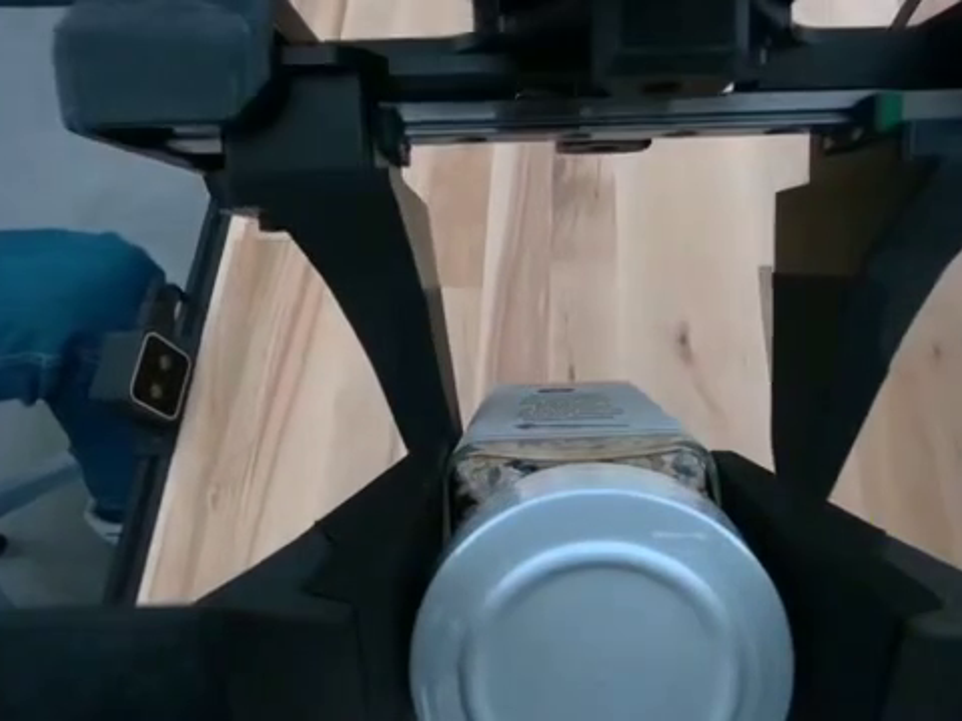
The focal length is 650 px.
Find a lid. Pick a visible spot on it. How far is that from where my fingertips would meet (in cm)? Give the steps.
Where the fingertips would meet: pixel (583, 476), depth: about 10.9 cm
Lid: pixel (604, 611), depth: about 7.4 cm
Forward = object depth - fingertip depth = 7.4 - 10.9 = -3.5 cm
Right of the fingertips: about -0.1 cm
Down from the fingertips: about 0.9 cm
Straight-line distance = sqrt(forward^2 + right^2 + down^2) = sqrt((-3.5)^2 + (-0.1)^2 + 0.9^2) = 3.6 cm
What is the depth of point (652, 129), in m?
0.121
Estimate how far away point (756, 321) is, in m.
0.408
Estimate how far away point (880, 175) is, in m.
0.116
